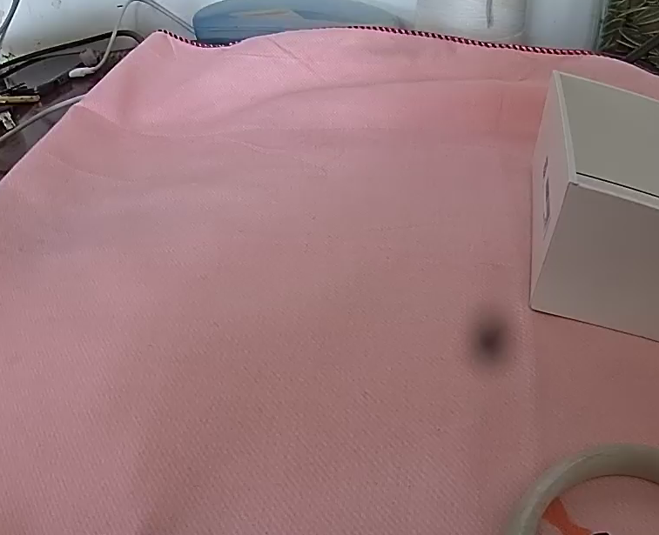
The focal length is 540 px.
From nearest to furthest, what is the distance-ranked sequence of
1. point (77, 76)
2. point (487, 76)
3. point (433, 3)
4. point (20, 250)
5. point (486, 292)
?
point (486, 292)
point (20, 250)
point (487, 76)
point (433, 3)
point (77, 76)

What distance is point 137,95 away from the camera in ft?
0.872

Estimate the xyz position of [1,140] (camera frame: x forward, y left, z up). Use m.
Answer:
(0.308, 0.219, 0.098)

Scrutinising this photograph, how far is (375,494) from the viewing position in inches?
4.52

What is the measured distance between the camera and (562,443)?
122 millimetres

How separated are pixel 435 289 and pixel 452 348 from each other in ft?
0.079

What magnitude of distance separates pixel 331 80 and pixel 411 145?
0.224 ft

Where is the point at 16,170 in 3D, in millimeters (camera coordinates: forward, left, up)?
(204, 135, 49)

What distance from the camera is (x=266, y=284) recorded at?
17.1 centimetres

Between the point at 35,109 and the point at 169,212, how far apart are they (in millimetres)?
232

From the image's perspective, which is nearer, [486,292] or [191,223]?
[486,292]

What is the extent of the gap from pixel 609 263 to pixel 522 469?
0.205 feet

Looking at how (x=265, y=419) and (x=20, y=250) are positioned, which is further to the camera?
(x=20, y=250)

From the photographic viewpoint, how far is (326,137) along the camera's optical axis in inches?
9.59

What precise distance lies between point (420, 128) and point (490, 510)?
0.603 ft

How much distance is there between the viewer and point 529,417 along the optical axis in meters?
0.129

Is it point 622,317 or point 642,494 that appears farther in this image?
point 622,317

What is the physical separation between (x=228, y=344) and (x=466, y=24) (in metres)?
0.255

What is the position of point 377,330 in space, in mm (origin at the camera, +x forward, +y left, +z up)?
(154, -14, -18)

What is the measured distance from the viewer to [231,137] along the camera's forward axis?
247 mm

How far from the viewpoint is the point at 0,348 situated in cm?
15.3

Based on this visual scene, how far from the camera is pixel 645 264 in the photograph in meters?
0.131

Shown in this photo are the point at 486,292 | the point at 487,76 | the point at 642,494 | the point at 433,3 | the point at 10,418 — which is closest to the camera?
the point at 642,494
